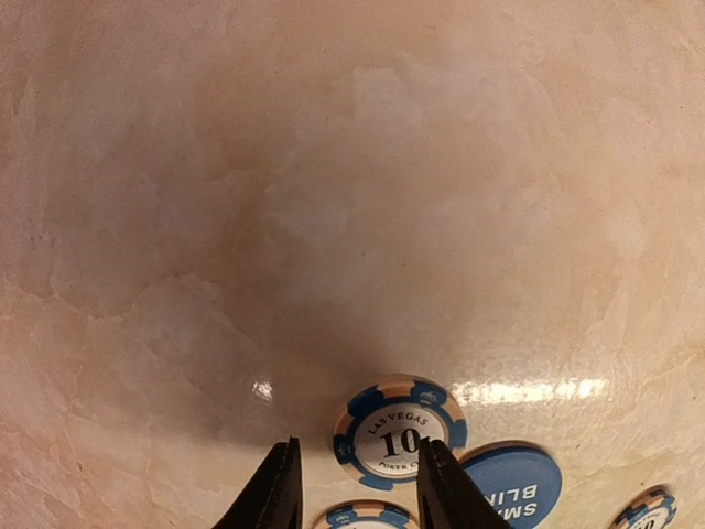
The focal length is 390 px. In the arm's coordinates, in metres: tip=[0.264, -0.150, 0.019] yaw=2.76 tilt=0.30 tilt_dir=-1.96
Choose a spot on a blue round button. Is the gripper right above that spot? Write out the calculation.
Blue round button: pixel (518, 478)
Going straight down, the gripper lands at: (357, 433)
Error right in the picture ≈ 0.054 m
Error up in the picture ≈ -0.024 m
Picture right, in the arm's axes = (cos(yaw), sin(yaw)) = (cos(2.76), sin(2.76)) = (-0.928, 0.372)
Picture up, in the arm's axes = (-sin(yaw), cos(yaw)) = (-0.372, -0.928)
Move = error right · picture right + error up · picture up = 0.054 · (-0.928, 0.372) + (-0.024) · (-0.372, -0.928) = (-0.041, 0.042) m
Goal = tip + move = (0.264, -0.150) + (-0.041, 0.042) = (0.223, -0.108) m
Distance to move = √((-0.041)² + 0.042²) = 0.059 m
Lined up (within 0.02 m)? 0.059 ≥ 0.02, so no
